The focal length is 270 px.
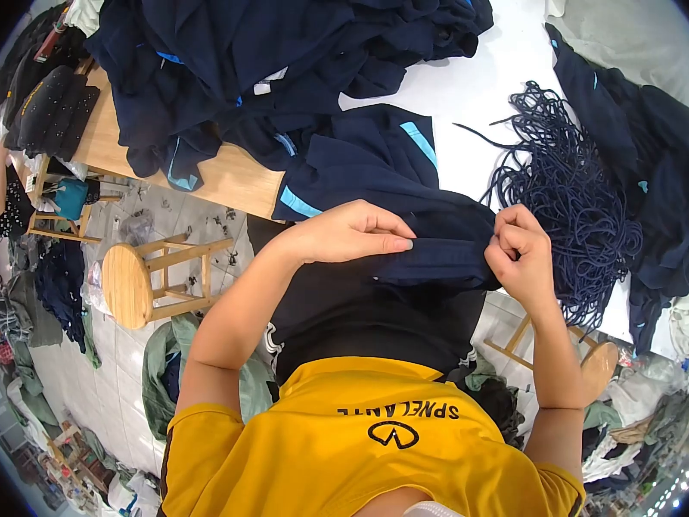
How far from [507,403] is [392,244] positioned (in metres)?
1.399

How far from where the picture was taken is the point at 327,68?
0.341 meters

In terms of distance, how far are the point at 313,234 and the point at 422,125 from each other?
302 millimetres

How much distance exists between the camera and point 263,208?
45.2 centimetres

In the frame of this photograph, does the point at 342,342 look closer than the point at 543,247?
No

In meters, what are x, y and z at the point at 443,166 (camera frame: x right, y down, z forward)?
(0.170, -0.160, 0.419)

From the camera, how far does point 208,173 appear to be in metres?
0.456

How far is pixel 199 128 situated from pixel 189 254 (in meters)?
0.589

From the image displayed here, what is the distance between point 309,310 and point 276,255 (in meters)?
0.244

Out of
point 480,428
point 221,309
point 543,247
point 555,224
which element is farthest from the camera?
point 555,224

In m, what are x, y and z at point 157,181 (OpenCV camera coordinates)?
(-0.415, -0.169, 0.462)

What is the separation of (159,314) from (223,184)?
23.69 inches

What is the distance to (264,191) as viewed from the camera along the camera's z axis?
1.478 feet

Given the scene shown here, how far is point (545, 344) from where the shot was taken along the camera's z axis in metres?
0.235

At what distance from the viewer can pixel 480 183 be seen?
420mm

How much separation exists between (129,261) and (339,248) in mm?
781

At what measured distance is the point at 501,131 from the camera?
0.405 meters

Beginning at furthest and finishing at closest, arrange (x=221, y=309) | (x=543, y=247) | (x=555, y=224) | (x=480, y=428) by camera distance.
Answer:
1. (x=555, y=224)
2. (x=221, y=309)
3. (x=543, y=247)
4. (x=480, y=428)

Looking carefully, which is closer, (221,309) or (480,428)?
(480,428)

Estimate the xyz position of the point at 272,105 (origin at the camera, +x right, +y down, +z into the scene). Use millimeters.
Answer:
(-110, -227, 339)

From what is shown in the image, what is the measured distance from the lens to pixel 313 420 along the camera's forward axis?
204 millimetres

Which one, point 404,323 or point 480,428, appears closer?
point 480,428

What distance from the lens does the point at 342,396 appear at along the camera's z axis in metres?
0.234
